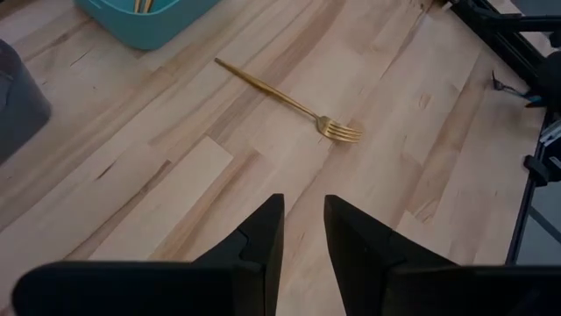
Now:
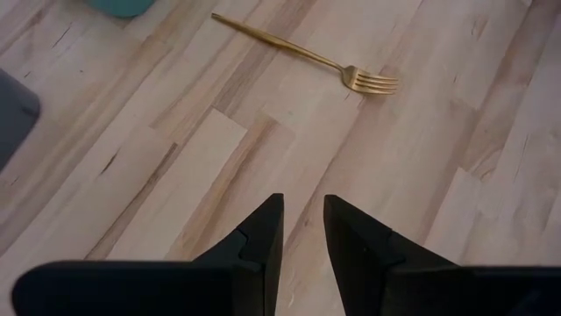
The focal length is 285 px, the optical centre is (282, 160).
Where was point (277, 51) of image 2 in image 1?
[266, 96]
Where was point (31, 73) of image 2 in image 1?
[48, 83]
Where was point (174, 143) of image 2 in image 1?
[168, 160]
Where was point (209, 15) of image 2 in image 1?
[212, 58]
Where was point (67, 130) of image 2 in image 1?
[71, 136]
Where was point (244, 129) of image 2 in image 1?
[231, 156]
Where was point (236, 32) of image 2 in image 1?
[233, 75]
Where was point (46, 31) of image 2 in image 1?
[69, 50]
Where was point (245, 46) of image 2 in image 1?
[240, 88]
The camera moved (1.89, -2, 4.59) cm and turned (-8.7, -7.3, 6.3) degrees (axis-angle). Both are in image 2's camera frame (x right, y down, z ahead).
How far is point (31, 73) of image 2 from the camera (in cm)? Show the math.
Same point in image 1: (48, 83)
Lens distortion: small
With the camera's turn undone = (48, 83) rotated by (8.7, 7.3, -6.3) degrees = (86, 68)
Disparity in x = 86 − 31 = 55 px
Pixels from centre = 86 − 282 = -196 px
Depth = (focal length × move right − pixels from centre × move ahead) / disparity = (285 × 1.89 − (-196) × 4.59) / 55 = (538.65 − (-899.64)) / 55 = 1438.29 / 55 = 26.2 cm
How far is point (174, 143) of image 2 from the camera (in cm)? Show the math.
Same point in image 1: (168, 160)
Lens distortion: small
With the camera's turn undone = (168, 160) rotated by (8.7, 7.3, -6.3) degrees = (206, 128)
Disparity in x = 206 − 174 = 32 px
Pixels from centre = 206 − 282 = -76 px
Depth = (focal length × move right − pixels from centre × move ahead) / disparity = (285 × 1.89 − (-76) × 4.59) / 32 = (538.65 − (-348.84)) / 32 = 887.49 / 32 = 27.7 cm
